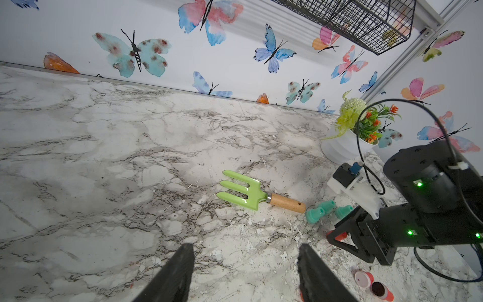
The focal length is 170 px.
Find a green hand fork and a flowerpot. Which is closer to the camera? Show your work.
Green hand fork: at (253, 192), depth ~ 36.2 cm
Flowerpot: at (339, 148), depth ~ 50.8 cm
Comparison: 36.2 < 50.8
Answer: green hand fork
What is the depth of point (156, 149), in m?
0.341
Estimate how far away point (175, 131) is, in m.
0.386
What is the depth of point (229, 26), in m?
0.421
